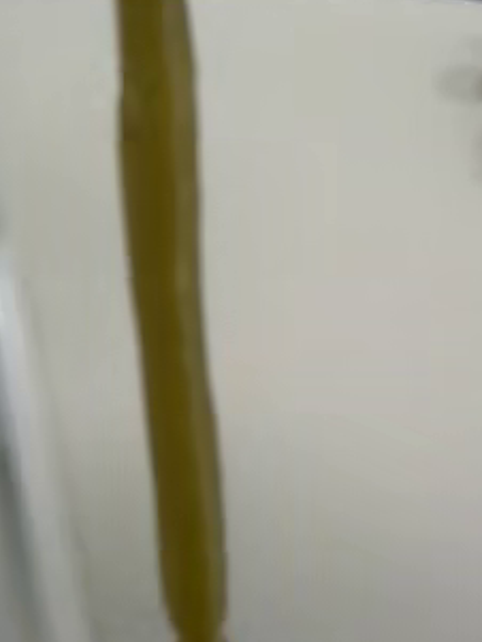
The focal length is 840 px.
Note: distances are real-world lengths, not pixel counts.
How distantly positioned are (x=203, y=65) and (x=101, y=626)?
0.27 metres

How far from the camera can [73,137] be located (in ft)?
1.23

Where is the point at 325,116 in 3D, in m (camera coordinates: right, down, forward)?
(0.046, -0.112, 0.451)

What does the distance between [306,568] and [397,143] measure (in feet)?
0.79

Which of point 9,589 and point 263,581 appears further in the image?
point 263,581

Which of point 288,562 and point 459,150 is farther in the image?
point 459,150

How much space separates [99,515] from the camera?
329mm

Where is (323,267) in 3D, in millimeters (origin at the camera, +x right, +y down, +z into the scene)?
(41, -27, 417)

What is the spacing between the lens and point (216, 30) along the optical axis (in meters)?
0.43

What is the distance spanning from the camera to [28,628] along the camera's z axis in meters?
0.30

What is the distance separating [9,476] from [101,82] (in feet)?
0.62

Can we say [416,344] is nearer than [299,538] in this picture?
No

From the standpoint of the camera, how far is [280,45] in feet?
1.49

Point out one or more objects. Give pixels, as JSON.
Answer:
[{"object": "thin yellow-green stem", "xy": [154, 235]}]

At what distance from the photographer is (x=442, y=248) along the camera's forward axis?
458 mm

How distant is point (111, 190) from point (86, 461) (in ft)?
0.40

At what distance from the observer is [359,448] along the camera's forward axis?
39.2 centimetres

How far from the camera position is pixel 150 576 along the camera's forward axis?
1.081ft
